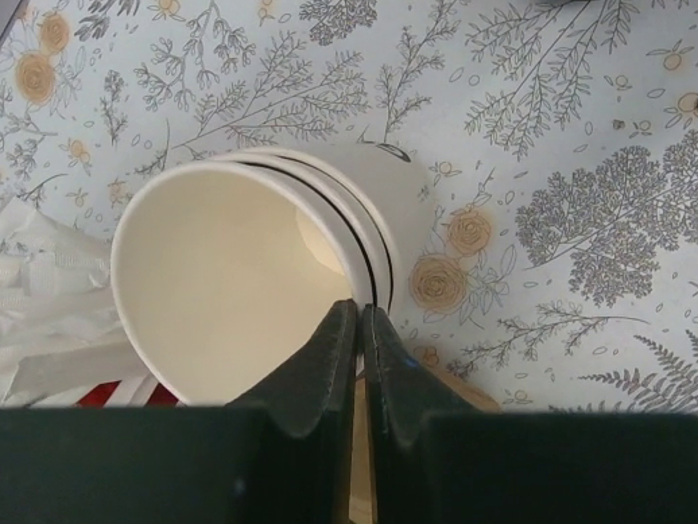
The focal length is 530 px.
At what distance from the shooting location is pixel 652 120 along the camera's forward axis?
28.9 cm

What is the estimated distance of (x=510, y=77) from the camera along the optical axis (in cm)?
30.9

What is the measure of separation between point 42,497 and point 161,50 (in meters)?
0.406

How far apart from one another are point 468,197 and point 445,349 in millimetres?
105

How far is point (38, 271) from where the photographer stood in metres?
0.177

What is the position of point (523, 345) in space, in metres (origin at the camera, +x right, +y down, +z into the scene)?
(0.114, 0.054, 0.342)

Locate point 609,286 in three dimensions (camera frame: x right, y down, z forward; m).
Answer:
(0.159, 0.015, 0.316)

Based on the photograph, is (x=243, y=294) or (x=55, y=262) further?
(x=243, y=294)

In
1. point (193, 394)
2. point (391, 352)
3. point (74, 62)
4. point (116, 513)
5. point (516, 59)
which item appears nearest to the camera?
point (116, 513)

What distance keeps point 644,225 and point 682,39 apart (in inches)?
4.05

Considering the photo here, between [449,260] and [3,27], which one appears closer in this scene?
[449,260]

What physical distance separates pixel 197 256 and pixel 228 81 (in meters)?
0.217

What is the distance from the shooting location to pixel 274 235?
8.74 inches

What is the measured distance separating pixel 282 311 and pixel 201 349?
0.129 ft

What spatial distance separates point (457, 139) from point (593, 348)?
157mm

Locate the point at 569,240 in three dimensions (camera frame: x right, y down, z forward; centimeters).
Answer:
(13.5, -1.3, 31.8)

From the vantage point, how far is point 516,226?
327mm

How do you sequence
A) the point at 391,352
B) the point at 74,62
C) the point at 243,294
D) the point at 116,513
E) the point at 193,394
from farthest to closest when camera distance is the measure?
the point at 74,62, the point at 243,294, the point at 193,394, the point at 391,352, the point at 116,513

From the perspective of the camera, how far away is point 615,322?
1.049ft

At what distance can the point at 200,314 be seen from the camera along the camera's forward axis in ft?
0.643

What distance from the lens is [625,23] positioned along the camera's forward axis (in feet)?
0.929

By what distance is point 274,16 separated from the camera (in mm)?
348

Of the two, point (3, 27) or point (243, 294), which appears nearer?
point (243, 294)
